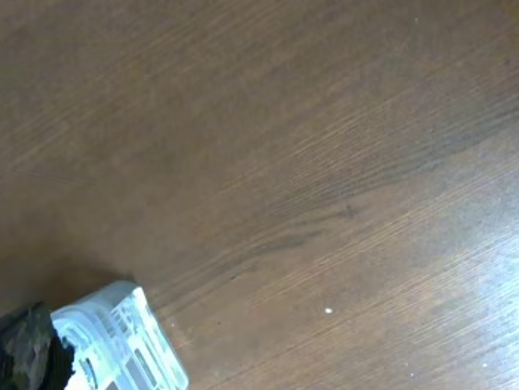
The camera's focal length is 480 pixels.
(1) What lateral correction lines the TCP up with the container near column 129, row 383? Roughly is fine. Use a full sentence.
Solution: The lateral offset of the container near column 129, row 383 from the gripper fingertips is 0.10 metres left.
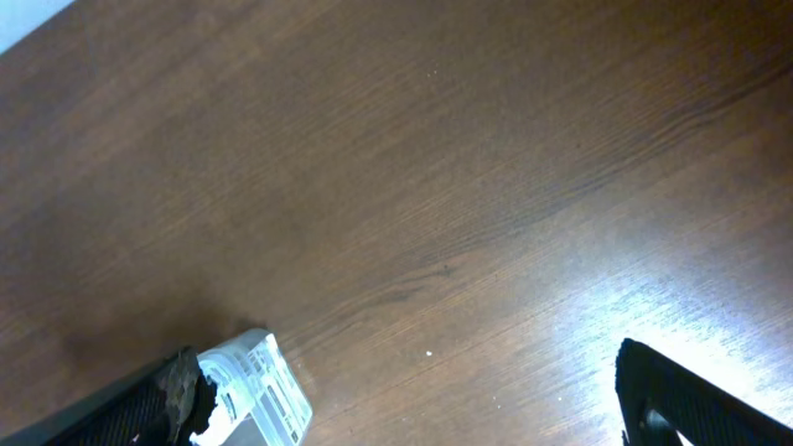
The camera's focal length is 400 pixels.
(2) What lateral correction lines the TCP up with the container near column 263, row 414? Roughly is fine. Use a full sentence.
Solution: The lateral offset of the container near column 263, row 414 from the gripper fingertips is 0.10 metres left.
